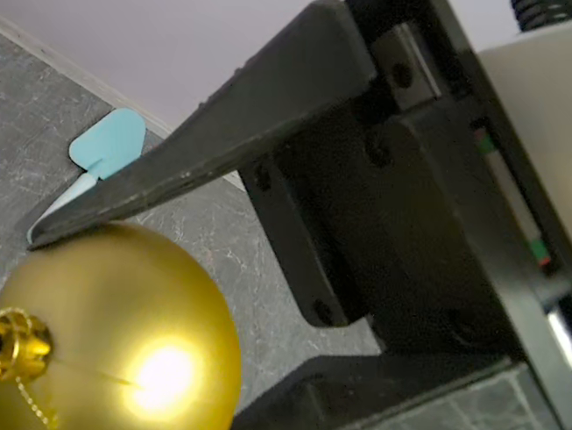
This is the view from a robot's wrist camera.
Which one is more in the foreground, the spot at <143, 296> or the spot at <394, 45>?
the spot at <143, 296>
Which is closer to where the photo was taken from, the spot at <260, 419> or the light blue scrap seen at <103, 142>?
the spot at <260, 419>
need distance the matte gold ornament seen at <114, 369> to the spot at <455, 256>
7.3 cm
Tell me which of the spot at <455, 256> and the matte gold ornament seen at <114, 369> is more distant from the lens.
the spot at <455, 256>
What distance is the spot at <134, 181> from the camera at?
12.1 cm
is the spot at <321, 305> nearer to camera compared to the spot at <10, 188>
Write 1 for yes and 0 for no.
1
